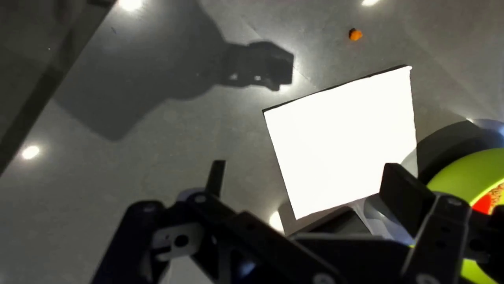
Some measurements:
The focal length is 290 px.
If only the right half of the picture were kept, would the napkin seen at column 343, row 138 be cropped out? no
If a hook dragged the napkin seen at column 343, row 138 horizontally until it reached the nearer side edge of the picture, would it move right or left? right
